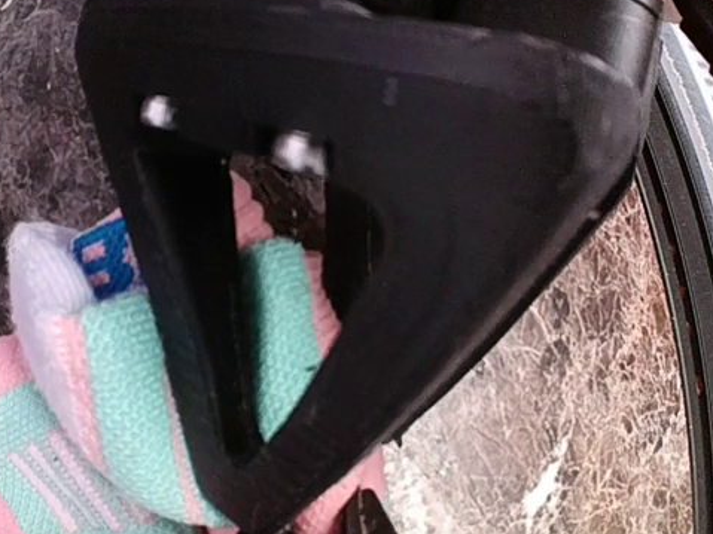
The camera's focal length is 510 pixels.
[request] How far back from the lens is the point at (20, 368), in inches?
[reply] 3.4 in
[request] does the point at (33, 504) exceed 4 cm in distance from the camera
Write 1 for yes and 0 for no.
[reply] 1
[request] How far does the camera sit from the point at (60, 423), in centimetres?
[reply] 8.4 cm
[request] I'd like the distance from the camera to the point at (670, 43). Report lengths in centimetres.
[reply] 22.0 cm
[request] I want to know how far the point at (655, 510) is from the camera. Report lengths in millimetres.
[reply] 159 mm
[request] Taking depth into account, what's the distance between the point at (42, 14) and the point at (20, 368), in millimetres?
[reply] 98 mm
